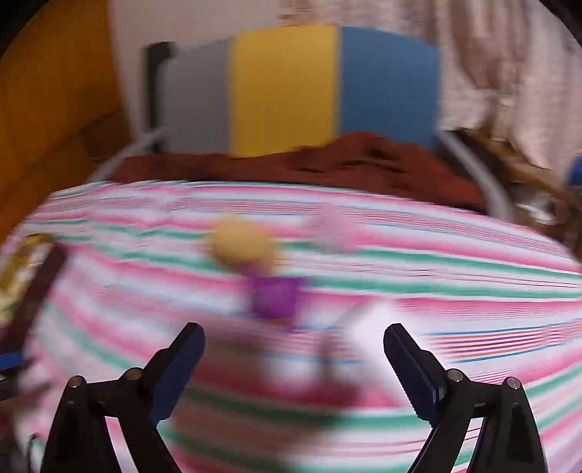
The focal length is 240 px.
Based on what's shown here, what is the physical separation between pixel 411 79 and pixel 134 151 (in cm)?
100.8

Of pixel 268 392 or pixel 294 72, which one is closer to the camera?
pixel 268 392

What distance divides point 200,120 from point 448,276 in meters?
0.930

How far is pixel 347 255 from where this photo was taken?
245 mm

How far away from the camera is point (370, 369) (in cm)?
15.6

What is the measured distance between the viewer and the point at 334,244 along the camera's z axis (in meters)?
0.241

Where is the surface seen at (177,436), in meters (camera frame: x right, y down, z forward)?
(-0.088, 0.149, 0.114)

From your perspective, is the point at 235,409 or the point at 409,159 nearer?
the point at 235,409

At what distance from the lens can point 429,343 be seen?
16.5 centimetres

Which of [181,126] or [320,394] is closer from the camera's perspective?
[320,394]

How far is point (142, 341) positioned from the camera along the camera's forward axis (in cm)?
17.3

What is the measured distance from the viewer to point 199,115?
2.580 ft

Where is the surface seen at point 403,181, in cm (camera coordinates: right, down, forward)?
(23.2, -11.8, 44.1)

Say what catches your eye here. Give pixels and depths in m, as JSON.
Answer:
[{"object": "purple packet", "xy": [274, 298], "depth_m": 0.169}]

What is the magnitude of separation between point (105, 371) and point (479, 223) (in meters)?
0.511

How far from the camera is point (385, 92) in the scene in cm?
62.2

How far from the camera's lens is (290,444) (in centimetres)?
11.6

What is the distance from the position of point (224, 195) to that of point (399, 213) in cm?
24.9
